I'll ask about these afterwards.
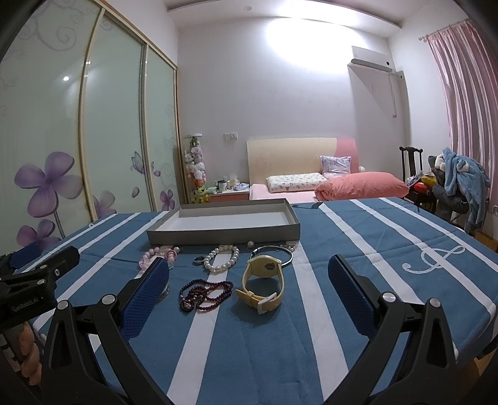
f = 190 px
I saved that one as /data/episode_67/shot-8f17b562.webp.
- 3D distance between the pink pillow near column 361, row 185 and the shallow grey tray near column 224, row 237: 48 inches
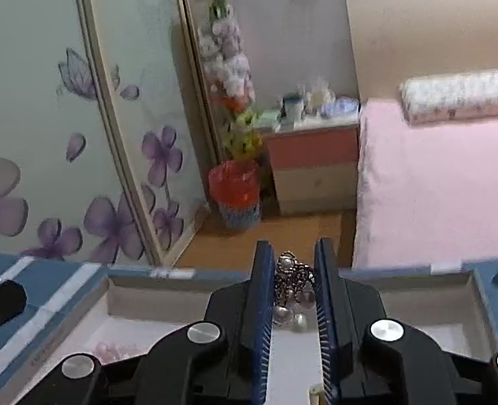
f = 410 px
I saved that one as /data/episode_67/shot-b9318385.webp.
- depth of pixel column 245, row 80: 81 inches
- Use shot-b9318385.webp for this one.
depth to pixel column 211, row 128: 94 inches
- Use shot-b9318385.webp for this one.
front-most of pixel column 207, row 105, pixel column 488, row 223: Pixel column 488, row 223
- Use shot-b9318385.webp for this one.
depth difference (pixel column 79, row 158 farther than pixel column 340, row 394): 53 inches
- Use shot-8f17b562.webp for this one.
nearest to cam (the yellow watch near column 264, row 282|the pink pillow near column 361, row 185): The yellow watch
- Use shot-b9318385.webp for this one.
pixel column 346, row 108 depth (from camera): 76 inches
